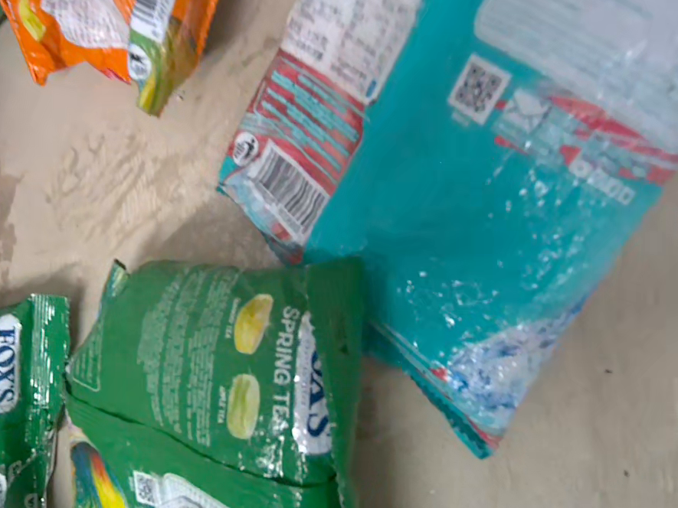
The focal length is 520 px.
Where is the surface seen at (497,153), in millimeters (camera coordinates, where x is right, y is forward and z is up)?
(38, 128, 23)

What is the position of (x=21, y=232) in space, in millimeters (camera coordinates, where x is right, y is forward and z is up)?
(-177, 278, 11)

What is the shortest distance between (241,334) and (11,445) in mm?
166

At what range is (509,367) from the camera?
0.136 metres

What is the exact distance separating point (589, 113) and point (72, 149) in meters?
0.238

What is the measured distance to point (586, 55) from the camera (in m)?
0.119

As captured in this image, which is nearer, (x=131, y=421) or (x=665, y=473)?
(x=665, y=473)

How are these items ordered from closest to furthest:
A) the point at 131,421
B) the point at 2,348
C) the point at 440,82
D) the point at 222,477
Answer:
1. the point at 440,82
2. the point at 222,477
3. the point at 131,421
4. the point at 2,348

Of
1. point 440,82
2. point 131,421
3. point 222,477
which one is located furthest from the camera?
point 131,421

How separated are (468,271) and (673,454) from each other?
0.068 metres

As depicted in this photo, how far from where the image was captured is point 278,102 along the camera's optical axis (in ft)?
0.581

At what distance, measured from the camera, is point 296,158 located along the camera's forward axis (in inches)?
6.72

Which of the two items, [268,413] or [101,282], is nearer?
[268,413]

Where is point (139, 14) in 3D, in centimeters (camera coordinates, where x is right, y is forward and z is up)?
(-6.5, 16.7, 7.3)

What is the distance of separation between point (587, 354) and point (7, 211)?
297 mm

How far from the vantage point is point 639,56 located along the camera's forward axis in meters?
0.116

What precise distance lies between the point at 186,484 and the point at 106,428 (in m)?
0.039

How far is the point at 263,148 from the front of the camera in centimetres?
18.0

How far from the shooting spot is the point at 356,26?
0.156 meters

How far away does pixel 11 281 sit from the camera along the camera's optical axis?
11.03 inches

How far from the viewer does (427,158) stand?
136 mm

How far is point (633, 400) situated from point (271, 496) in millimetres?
102
